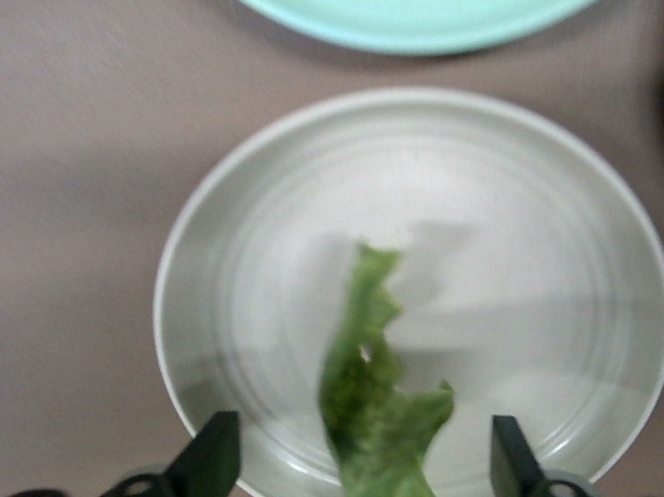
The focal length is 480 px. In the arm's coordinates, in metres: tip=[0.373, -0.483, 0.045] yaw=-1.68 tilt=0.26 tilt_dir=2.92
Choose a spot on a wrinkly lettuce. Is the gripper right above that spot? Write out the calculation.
Wrinkly lettuce: at (380, 426)
Where the gripper would land: (367, 433)
Offset right in the image ~ 0.005 m
Offset up in the image ~ 0.003 m
Image right, in the arm's axes = (cos(yaw), sin(yaw)) = (cos(-1.68), sin(-1.68)) = (-0.109, -0.994)
Image up, in the arm's axes = (-sin(yaw), cos(yaw)) = (0.994, -0.109)
Move = offset right * image right + offset up * image up = 0.005 * (-0.109, -0.994) + 0.003 * (0.994, -0.109) = (0.002, -0.005) m
Target = tip + move = (0.373, -0.483) + (0.002, -0.005) = (0.375, -0.488) m
Length of the move = sqrt(0.002**2 + (-0.005)**2) = 0.005 m
Lined up (within 0.02 m)? 0.005 < 0.02, so yes
